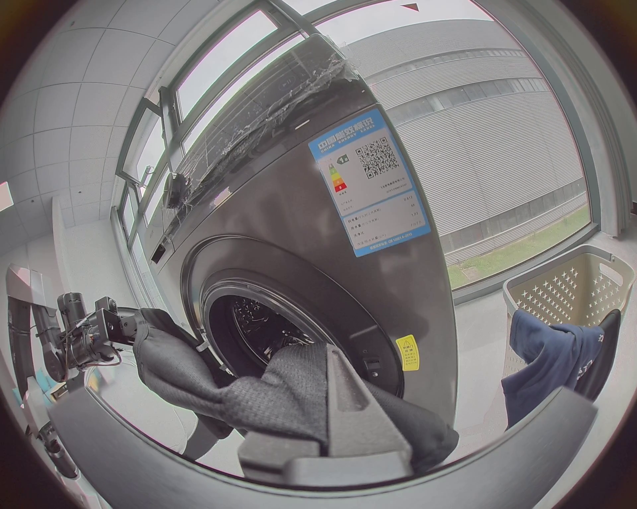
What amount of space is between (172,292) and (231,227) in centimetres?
31.4

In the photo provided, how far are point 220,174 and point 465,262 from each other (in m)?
1.085

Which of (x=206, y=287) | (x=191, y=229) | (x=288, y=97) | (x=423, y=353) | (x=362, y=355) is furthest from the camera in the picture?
(x=206, y=287)

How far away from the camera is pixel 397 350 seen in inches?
6.25

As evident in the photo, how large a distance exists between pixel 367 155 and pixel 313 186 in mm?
52

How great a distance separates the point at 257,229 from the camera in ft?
0.588

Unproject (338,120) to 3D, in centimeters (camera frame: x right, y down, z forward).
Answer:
(1.6, -11.0, 12.0)

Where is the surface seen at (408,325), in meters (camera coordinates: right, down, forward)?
(0.087, 0.070, 0.148)

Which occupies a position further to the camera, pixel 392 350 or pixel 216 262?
pixel 216 262

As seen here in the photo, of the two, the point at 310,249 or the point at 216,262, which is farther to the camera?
the point at 216,262

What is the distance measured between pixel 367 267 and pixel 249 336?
1.440 feet

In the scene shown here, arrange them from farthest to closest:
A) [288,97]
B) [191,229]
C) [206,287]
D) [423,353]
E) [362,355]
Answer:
[206,287], [191,229], [362,355], [423,353], [288,97]

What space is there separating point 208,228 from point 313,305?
6.82 inches

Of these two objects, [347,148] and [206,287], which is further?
[206,287]

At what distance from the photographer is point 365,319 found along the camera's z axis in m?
0.167

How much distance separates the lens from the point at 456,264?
0.776 metres

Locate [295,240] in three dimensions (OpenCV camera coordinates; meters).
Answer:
(-0.023, -0.013, 0.166)

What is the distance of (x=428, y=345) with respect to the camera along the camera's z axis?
145 millimetres

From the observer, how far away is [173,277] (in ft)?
0.994

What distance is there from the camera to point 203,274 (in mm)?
263

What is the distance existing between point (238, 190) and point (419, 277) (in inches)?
7.90

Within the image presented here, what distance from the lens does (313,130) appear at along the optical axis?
0.129 m

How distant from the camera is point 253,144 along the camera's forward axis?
146mm
